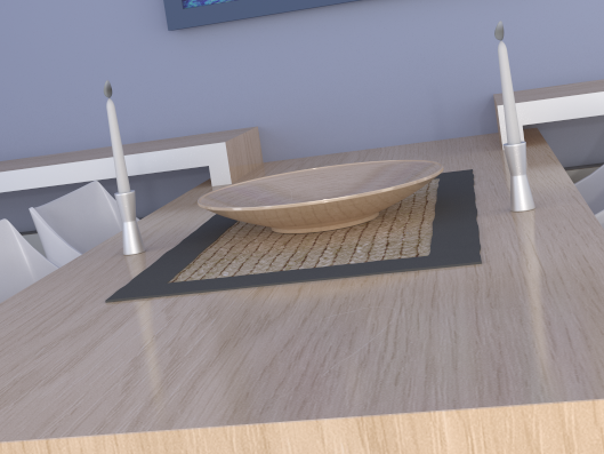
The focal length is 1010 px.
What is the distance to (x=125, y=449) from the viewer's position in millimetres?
1027

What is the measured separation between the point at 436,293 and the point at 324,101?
1960 mm

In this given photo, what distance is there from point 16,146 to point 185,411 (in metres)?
2.61

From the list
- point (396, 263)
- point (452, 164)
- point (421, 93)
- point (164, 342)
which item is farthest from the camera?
point (421, 93)

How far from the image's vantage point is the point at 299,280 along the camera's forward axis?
5.12ft

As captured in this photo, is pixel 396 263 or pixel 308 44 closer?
pixel 396 263

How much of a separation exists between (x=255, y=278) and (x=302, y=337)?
363 mm

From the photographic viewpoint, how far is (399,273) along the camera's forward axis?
5.00 ft

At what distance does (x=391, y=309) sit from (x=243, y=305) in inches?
9.4

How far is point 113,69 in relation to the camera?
3369 millimetres

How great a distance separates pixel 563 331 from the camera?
115cm

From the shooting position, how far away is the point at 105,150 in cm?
327

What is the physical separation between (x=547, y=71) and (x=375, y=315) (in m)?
2.03

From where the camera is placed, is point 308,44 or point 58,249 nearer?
point 58,249

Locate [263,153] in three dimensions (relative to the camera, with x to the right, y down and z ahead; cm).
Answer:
(-13, -24, 334)

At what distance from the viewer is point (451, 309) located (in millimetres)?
1296

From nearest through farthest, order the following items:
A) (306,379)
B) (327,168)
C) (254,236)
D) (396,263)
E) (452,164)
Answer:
(306,379), (396,263), (254,236), (327,168), (452,164)

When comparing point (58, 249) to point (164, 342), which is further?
point (58, 249)

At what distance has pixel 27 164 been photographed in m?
3.17

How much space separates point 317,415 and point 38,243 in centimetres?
262

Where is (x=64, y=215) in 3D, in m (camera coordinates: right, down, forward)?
(-0.64, -0.03, 2.70)

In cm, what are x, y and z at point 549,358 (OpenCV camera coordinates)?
(25, 13, 107)

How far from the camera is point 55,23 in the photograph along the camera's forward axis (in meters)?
3.37
